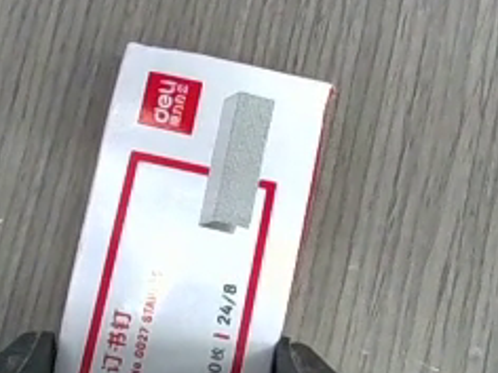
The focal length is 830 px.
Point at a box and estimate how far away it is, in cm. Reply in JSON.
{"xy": [207, 152], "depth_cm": 14.4}
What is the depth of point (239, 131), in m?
0.14
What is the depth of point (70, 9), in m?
0.16
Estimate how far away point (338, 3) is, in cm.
16.5
